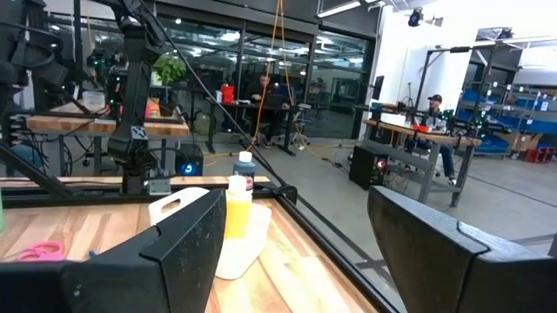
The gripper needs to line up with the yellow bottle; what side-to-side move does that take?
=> left by 2.8 in
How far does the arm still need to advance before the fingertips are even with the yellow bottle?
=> 11.4 in
